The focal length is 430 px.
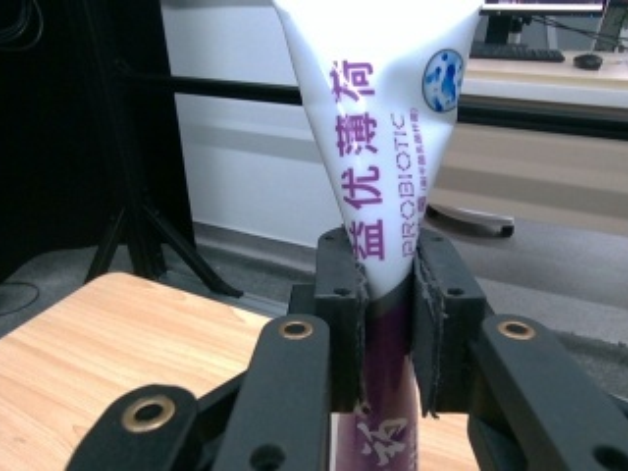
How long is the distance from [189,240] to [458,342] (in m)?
1.641

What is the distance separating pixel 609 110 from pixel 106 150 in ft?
4.576

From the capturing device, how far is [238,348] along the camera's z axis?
438 mm

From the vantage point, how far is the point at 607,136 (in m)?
0.786

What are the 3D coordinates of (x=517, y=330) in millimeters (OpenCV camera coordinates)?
(34, 16, 69)

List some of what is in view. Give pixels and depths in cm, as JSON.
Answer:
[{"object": "tube", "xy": [381, 148], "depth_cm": 8.3}]

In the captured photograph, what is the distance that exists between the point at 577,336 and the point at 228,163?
4.392ft

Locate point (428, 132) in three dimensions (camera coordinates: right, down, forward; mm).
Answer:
(23, -21, 84)

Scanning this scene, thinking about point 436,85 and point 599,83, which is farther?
point 599,83

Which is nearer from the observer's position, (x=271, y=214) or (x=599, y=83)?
(x=599, y=83)

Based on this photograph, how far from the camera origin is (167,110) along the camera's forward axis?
4.623ft

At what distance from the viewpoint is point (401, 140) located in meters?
0.083

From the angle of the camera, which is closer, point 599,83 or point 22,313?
point 599,83

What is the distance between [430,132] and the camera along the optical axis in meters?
0.084

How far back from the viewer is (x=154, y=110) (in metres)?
1.381

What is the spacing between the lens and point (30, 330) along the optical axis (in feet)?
1.544

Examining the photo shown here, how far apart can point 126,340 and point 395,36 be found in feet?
1.485

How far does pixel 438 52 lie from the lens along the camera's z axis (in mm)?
81
